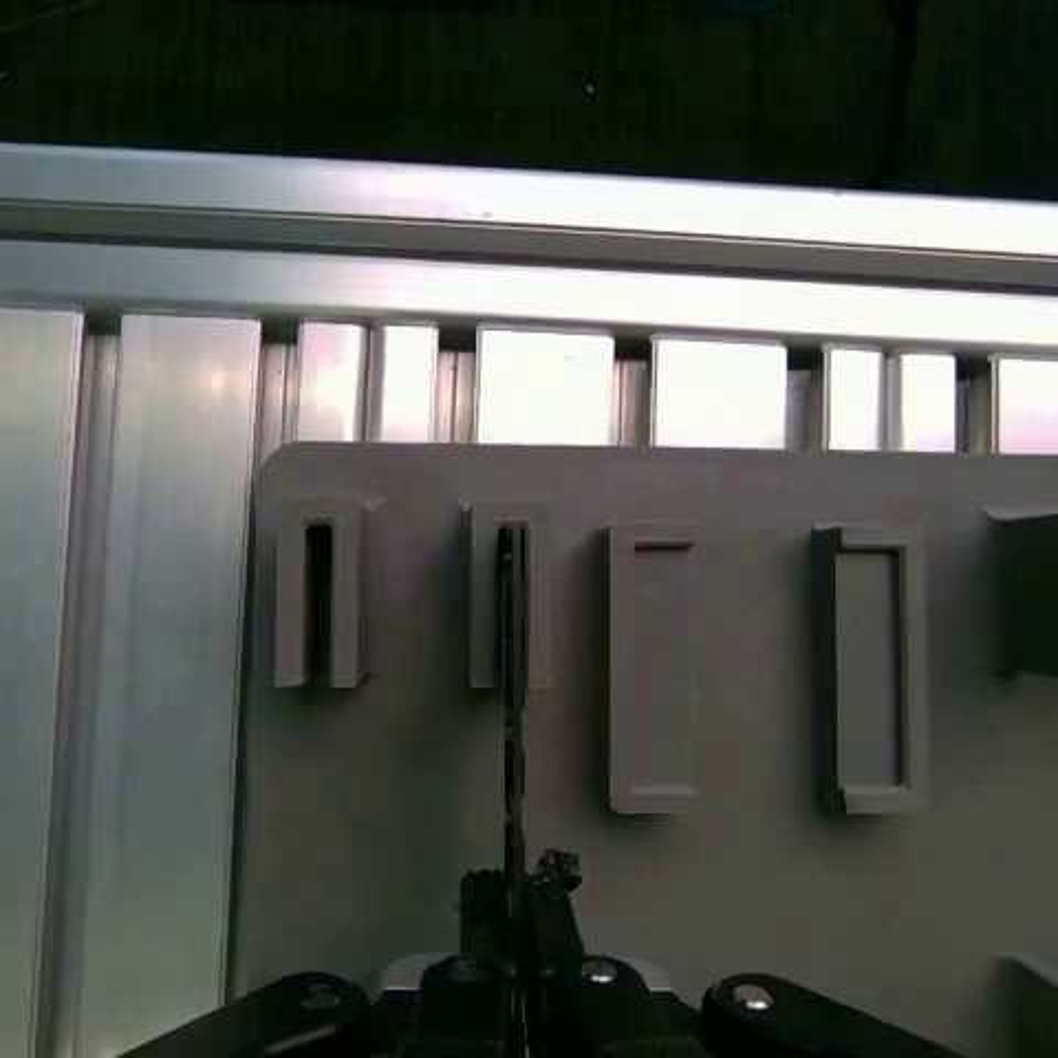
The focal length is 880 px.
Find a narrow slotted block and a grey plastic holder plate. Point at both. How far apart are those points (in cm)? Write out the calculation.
Narrow slotted block: pixel (651, 556), depth: about 17.9 cm
Grey plastic holder plate: pixel (691, 684), depth: about 17.9 cm
Offset across the image: about 2.7 cm
Depth offset = 17.9 - 17.9 = 0.0 cm
Straight-line distance = sqrt(offset across the image^2 + depth offset^2) = sqrt(2.7^2 + 0.0^2) = 2.7 cm
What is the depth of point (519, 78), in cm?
100.6
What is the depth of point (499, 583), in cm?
17.2
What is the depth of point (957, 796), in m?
0.19
